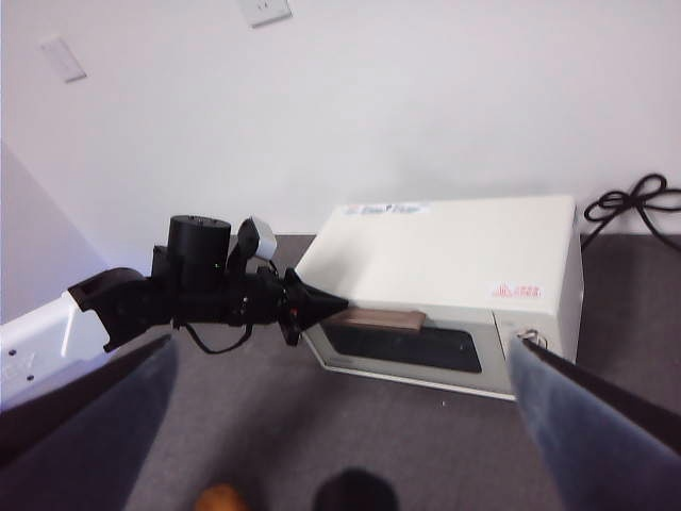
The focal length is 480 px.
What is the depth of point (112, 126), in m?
1.165
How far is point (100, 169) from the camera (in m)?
1.305
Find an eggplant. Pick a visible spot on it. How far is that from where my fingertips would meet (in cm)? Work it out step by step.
Where the fingertips would meet: at (348, 346), depth ≈ 13.4 cm
Eggplant: at (356, 493), depth ≈ 62.1 cm
Forward = object depth − fingertip depth = 62.1 − 13.4 = 48.7 cm
Right of the fingertips ≈ 1.0 cm
Down from the fingertips ≈ 28.3 cm
Straight-line distance = √(forward² + right² + down²) = √(48.7² + 1.0² + 28.3²) = 56.3 cm
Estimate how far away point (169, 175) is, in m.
1.208
